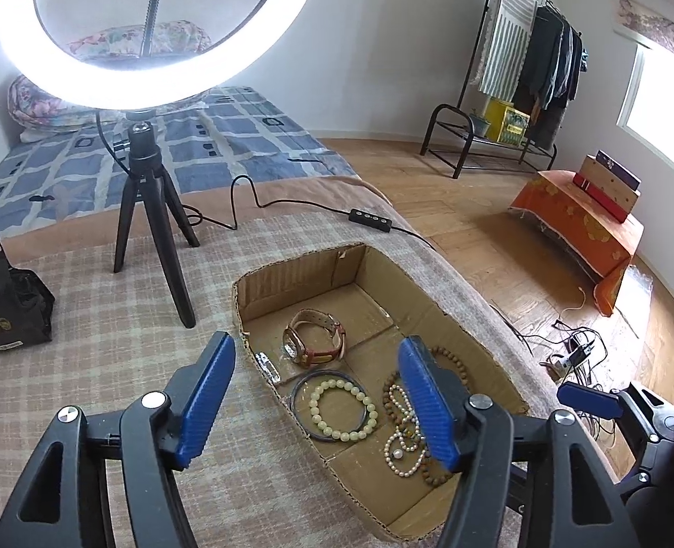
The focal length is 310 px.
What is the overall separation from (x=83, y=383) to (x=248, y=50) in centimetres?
33.4

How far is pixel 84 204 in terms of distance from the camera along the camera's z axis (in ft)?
1.34

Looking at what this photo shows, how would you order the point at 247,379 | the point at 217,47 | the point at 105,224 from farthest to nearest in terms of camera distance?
the point at 105,224 → the point at 247,379 → the point at 217,47

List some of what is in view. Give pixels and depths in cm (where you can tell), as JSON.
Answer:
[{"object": "black tripod", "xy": [152, 223], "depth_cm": 25.1}, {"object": "white pearl string", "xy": [402, 451]}, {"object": "pale bead bracelet", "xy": [342, 409]}, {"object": "brown-strap watch", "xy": [316, 340], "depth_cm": 30.7}, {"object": "dark bangle", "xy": [298, 387]}, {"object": "shallow cardboard box", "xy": [416, 292], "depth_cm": 31.6}]

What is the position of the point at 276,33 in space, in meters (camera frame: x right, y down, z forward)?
(-0.046, -0.197, 0.197)

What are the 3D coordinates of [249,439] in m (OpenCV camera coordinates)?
(-0.070, 0.139, 0.226)

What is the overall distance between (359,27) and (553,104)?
5.010 feet

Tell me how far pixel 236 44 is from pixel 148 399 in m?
0.25

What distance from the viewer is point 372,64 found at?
59.13 inches

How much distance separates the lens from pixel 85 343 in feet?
0.78

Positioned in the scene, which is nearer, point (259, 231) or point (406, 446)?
point (406, 446)

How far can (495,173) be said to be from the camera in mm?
1984

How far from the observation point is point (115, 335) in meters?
0.26

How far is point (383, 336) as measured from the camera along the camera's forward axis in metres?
0.33

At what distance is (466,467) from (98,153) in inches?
33.54

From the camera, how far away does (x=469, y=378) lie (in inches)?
10.94

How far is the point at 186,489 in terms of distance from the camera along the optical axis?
0.590 ft

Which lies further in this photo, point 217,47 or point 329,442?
point 329,442
